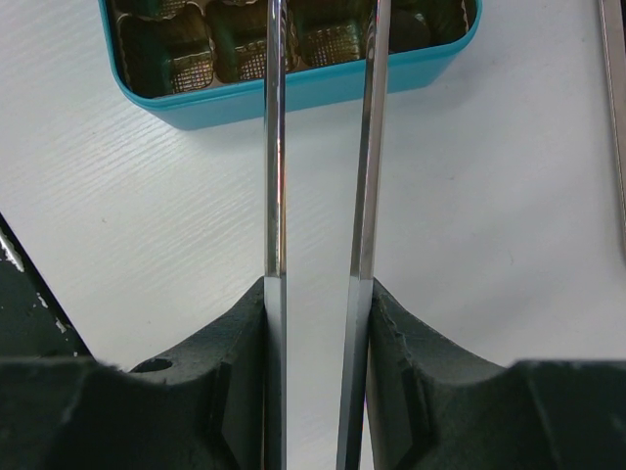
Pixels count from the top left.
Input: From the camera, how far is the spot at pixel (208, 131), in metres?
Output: 0.262 m.
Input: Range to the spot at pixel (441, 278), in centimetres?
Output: 26.6 cm.
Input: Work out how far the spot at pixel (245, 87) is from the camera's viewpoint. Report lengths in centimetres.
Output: 20.6 cm.
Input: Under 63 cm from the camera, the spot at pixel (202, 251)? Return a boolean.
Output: True
